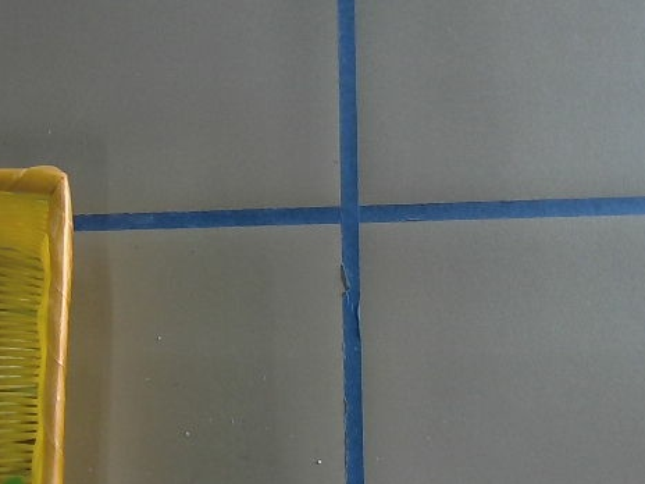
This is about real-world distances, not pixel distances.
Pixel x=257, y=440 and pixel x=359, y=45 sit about 23.6 cm from each other.
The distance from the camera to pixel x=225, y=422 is 36.4 cm.
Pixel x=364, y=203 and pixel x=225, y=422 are 14.9 cm apart.
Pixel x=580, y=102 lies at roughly 37.3 cm from the camera.
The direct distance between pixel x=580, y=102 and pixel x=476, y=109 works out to 5.7 cm.
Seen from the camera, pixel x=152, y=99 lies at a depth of 38.4 cm.
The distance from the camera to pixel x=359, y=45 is 38.2 cm.
